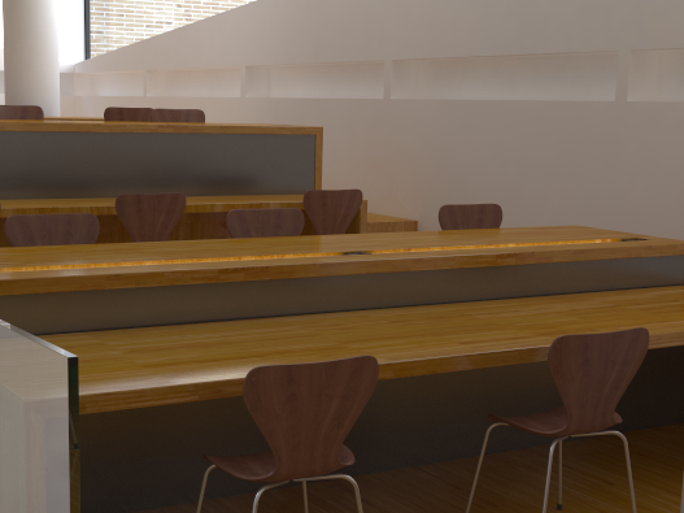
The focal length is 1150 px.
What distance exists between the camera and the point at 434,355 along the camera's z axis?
11.1ft

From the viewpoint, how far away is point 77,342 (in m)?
3.42

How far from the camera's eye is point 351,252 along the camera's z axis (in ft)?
14.3

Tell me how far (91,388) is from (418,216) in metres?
4.98

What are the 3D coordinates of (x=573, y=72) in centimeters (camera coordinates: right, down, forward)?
(132, -105, 669)

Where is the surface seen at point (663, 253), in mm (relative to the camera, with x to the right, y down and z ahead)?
(1353, -9, 4882)

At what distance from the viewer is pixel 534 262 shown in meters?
4.51

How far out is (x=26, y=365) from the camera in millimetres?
2647

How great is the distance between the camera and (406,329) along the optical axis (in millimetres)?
3779

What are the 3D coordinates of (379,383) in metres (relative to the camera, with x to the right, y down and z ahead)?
(0.14, 0.46, 4.15)

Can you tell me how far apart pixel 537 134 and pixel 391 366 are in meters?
3.64

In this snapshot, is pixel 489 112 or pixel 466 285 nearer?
pixel 466 285

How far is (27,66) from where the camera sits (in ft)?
29.5

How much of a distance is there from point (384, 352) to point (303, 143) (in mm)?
3899

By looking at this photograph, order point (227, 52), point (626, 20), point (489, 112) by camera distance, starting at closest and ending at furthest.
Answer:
point (626, 20) < point (489, 112) < point (227, 52)

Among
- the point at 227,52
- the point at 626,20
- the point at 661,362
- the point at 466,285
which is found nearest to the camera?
the point at 466,285

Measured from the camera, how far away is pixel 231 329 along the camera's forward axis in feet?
12.1

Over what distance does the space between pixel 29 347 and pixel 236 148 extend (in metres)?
4.39

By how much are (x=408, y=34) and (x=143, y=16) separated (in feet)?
16.3

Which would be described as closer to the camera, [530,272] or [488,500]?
[488,500]

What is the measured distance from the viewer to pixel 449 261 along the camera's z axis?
14.1 feet

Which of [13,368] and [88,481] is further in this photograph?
[88,481]

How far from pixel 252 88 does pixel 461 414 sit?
19.4 feet
